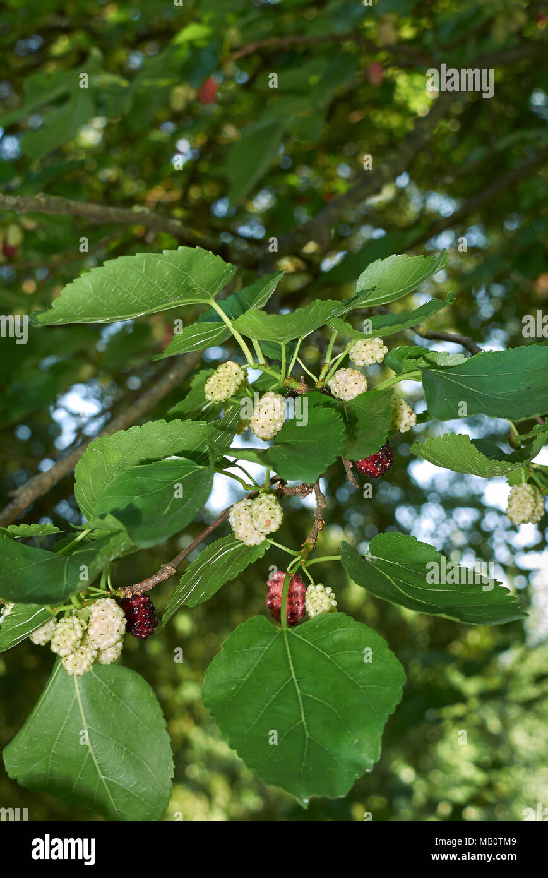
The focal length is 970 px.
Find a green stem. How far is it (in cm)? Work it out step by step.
Location: (233, 331)
Edge pixels: (211, 299), (252, 364)
Size in pixels = √((252 - 211)² + (364 - 299)²) = 77 px
Physical size ≈ 2.9 cm
Distance from the camera = focal length × physical size / size in pixels = 970 × 2.9 / 77 = 36.5 cm
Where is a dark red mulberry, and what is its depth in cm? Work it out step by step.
Location: (291, 597)
Edge pixels: (279, 570), (292, 625)
Size in pixels = √((292 - 279)² + (625 - 570)²) = 57 px
Physical size ≈ 2.3 cm
Distance from the camera = focal length × physical size / size in pixels = 970 × 2.3 / 57 = 39.1 cm
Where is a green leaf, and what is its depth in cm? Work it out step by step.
Location: (139, 287)
Edge pixels: (33, 315), (233, 266)
Size in pixels = √((233 - 33)² + (315 - 266)²) = 206 px
Physical size ≈ 7.1 cm
Distance from the camera = focal length × physical size / size in pixels = 970 × 7.1 / 206 = 33.4 cm
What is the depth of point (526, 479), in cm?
41.2
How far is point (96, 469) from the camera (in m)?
0.361
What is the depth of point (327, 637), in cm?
35.1
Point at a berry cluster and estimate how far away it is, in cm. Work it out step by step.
Location: (85, 637)
Edge pixels: (33, 643), (125, 625)
Size in pixels = √((125 - 33)² + (643 - 625)²) = 94 px
Physical size ≈ 3.4 cm
Distance from the camera = focal length × physical size / size in pixels = 970 × 3.4 / 94 = 35.1 cm
